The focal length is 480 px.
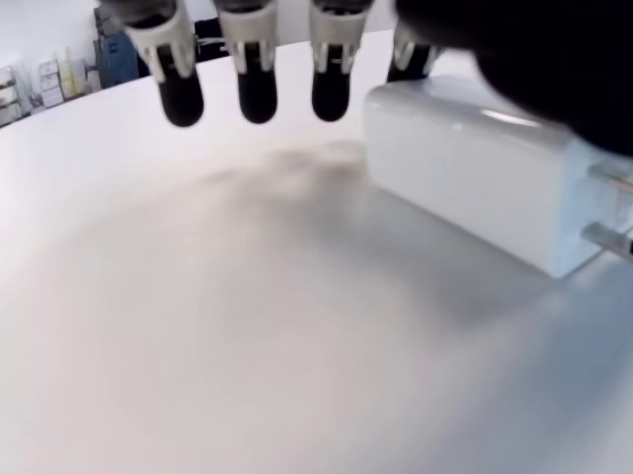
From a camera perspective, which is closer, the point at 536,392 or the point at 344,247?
the point at 536,392

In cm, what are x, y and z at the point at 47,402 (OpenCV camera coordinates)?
(-4.7, 2.9, 6.8)

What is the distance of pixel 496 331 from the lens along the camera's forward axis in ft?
0.25

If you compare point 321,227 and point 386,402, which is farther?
point 321,227

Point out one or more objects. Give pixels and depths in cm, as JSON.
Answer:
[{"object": "charger", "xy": [486, 179], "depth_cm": 9.2}]

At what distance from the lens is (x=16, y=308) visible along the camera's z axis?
0.09 metres

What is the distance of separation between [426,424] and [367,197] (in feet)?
0.25

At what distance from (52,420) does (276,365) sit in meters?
0.04

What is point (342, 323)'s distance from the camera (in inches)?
3.23

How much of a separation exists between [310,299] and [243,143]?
0.370 ft

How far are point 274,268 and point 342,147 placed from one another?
0.08 m

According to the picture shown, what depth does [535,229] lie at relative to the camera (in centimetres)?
8.5

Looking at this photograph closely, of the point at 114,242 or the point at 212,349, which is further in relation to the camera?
the point at 114,242

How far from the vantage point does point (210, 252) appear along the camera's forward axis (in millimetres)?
109

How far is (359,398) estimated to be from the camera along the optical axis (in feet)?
0.22

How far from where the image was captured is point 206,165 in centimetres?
16.8

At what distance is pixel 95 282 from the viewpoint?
0.10 m

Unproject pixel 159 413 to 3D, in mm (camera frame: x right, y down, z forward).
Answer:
(-24, 27, 66)
